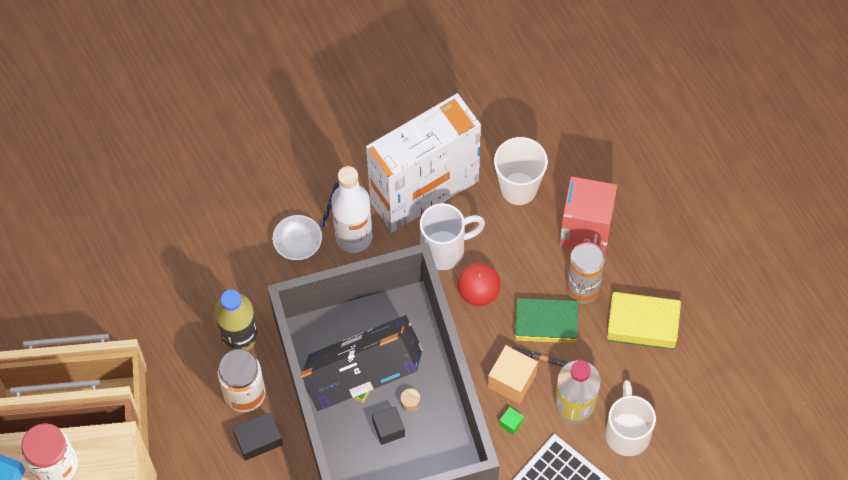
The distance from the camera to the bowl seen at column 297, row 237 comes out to three hundred fifty-two centimetres.
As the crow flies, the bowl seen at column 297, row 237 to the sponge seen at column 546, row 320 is forty-three centimetres.
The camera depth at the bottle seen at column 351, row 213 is three hundred thirty-eight centimetres.
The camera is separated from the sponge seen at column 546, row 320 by three hundred forty-three centimetres.
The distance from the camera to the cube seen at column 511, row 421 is three hundred thirty-seven centimetres.
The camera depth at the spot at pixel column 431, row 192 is three hundred forty-eight centimetres.
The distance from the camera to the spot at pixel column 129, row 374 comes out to three hundred forty-one centimetres.
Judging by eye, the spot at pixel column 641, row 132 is three hundred fifty-nine centimetres from the camera.
